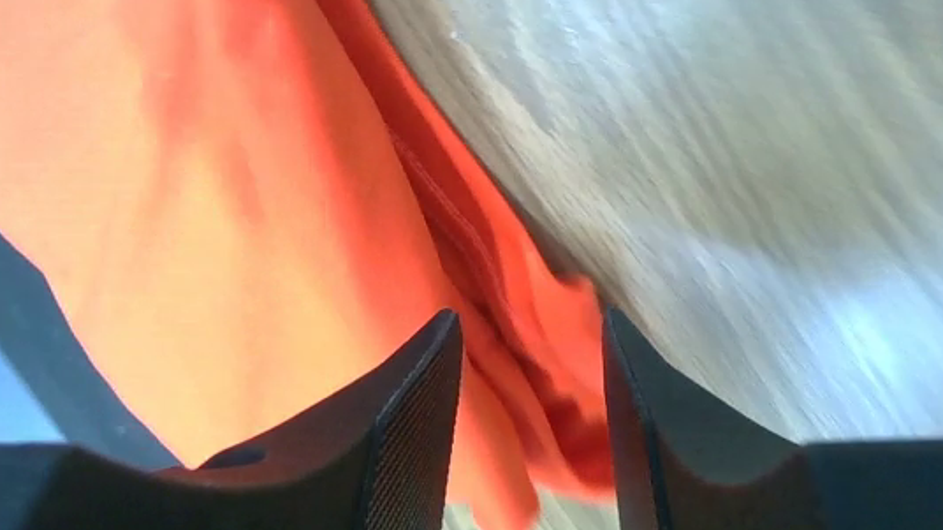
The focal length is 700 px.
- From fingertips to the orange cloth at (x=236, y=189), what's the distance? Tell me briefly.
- The gap from the gripper tips to the orange cloth at (x=236, y=189) is around 99 millimeters.
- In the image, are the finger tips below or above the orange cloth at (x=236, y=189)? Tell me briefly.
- The finger tips appear below the orange cloth at (x=236, y=189) in the image.
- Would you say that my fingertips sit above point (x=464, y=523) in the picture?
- Yes.
